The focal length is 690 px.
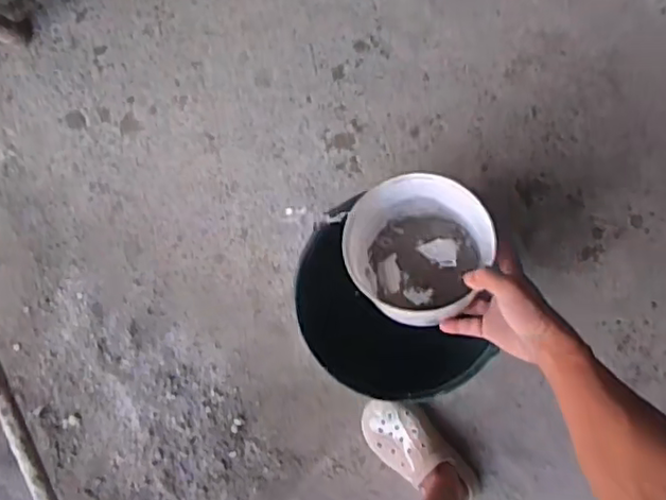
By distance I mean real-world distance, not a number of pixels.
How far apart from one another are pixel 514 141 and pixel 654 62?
0.923ft

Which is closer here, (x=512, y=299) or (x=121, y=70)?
(x=512, y=299)

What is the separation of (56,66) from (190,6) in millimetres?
285

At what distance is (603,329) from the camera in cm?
128.6

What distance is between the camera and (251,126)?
1302 mm

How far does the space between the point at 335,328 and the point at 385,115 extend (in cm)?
47.5

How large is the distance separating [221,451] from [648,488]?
952 mm

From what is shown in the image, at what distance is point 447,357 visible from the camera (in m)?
0.99

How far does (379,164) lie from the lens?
4.229 feet

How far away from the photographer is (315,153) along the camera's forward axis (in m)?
1.30

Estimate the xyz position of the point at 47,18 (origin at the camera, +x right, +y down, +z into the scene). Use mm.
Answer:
(-552, -446, 1324)

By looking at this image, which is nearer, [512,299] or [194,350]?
[512,299]

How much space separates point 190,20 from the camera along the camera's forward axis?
1.30 m

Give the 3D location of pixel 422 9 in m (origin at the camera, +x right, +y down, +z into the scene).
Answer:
(0.162, -0.435, 1.256)

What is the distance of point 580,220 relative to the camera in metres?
1.27

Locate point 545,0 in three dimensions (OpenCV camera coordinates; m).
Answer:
(0.379, -0.444, 1.244)

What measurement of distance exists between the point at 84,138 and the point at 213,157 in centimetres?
25.9

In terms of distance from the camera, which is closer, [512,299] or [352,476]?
[512,299]

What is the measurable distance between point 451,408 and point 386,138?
0.53 metres

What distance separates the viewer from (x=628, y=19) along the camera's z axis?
1.25m

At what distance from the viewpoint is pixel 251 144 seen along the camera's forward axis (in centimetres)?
130.3
